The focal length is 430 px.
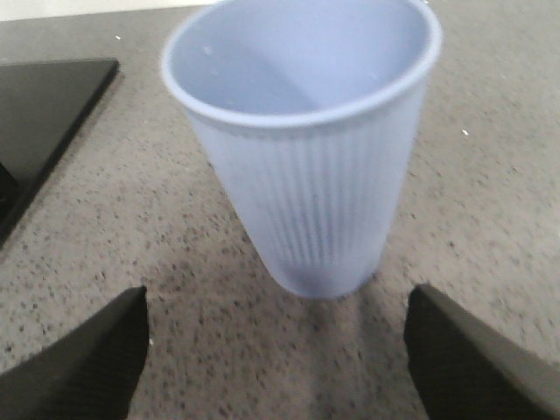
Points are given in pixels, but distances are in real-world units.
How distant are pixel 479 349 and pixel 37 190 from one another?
0.259 meters

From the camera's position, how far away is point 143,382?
17.3cm

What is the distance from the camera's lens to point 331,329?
0.178m

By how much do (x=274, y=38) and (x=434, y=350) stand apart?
0.121 meters

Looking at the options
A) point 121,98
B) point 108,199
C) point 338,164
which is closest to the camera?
point 338,164

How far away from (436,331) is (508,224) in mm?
126

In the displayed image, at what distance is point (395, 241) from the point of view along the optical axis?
0.204m

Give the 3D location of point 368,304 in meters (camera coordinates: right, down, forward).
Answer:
(0.037, 0.044, 0.184)

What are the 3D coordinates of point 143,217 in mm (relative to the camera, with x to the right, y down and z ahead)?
(-77, 9, 236)

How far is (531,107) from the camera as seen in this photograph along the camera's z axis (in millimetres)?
257

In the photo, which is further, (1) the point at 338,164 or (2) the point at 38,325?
(2) the point at 38,325

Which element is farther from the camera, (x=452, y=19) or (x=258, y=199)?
(x=452, y=19)

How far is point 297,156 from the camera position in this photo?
0.356 feet

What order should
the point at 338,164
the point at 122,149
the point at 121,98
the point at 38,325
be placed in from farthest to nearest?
the point at 121,98 → the point at 122,149 → the point at 38,325 → the point at 338,164

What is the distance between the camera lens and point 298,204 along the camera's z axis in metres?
0.127

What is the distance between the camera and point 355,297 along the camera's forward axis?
186 millimetres

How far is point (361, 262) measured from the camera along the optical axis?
0.166m

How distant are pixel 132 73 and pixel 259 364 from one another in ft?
0.884

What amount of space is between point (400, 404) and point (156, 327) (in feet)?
0.344

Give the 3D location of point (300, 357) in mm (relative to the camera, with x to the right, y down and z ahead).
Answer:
(7, 62, 172)

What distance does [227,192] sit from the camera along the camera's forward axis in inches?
5.74

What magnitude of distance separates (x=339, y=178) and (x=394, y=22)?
0.205ft

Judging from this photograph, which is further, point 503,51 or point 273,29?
point 503,51
